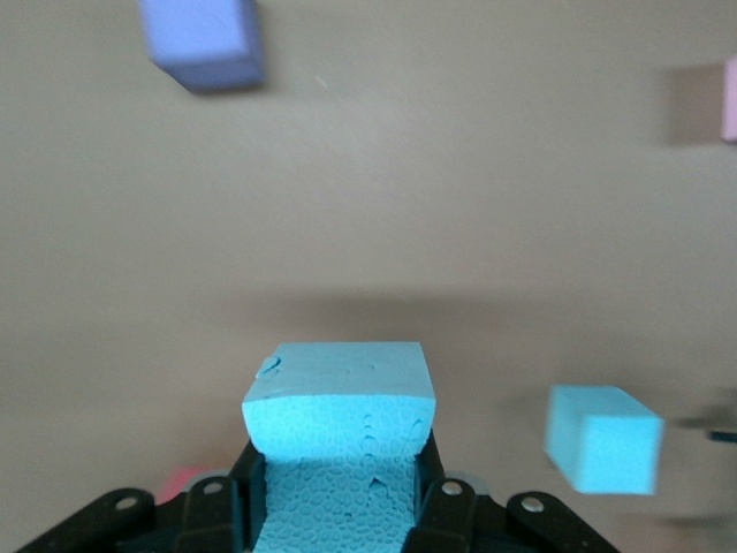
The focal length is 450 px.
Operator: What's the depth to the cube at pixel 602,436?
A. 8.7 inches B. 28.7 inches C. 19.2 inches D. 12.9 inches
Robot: D
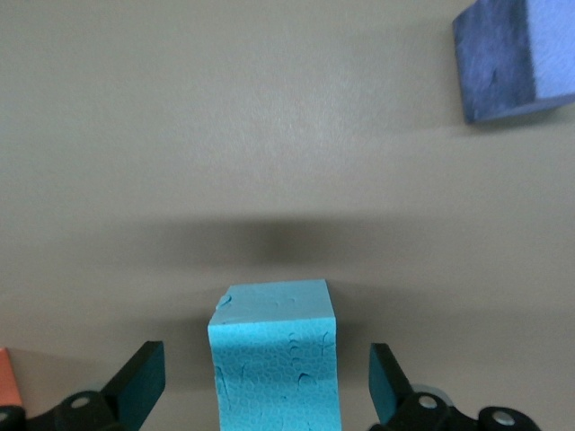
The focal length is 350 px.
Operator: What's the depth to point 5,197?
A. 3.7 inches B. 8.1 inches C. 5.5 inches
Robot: B
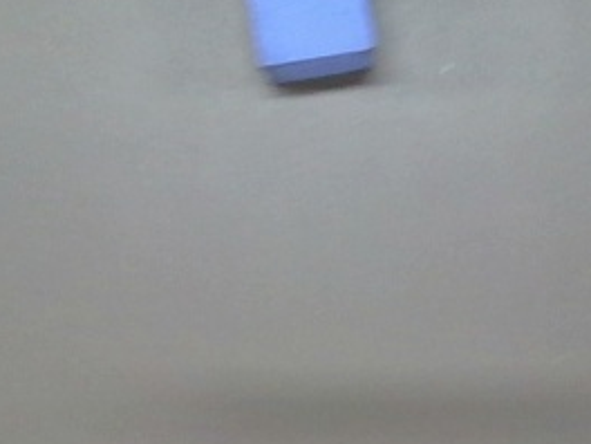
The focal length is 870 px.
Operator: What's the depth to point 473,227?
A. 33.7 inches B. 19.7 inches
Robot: B
